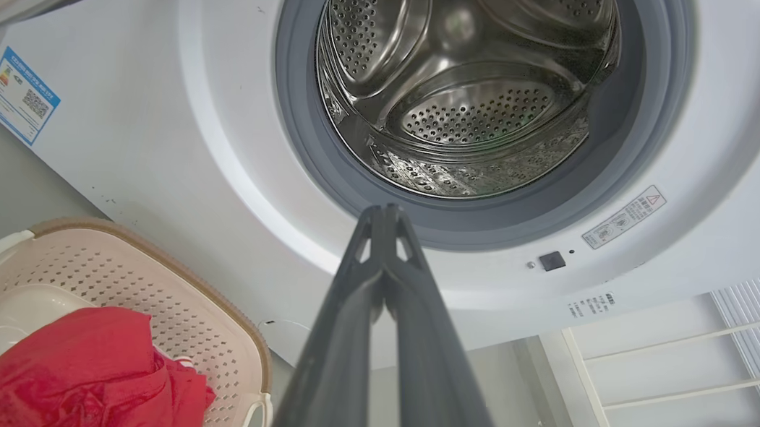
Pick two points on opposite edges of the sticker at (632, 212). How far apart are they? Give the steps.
Physical size ≈ 8.1 cm
Edges: (589, 244), (660, 193)
Apparent size = sqrt((660 - 589)^2 + (244 - 193)^2) = 87 px
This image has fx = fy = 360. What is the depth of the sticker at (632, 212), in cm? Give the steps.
Distance from the camera = focal length * physical size / apparent size = 360 * 8.1 / 87 = 33.5 cm
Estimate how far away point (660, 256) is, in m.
0.341
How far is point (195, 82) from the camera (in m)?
0.332
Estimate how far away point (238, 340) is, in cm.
43.5
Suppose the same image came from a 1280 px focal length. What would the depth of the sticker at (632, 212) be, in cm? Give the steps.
Distance from the camera = focal length * physical size / apparent size = 1280 * 8.1 / 87 = 119.2 cm
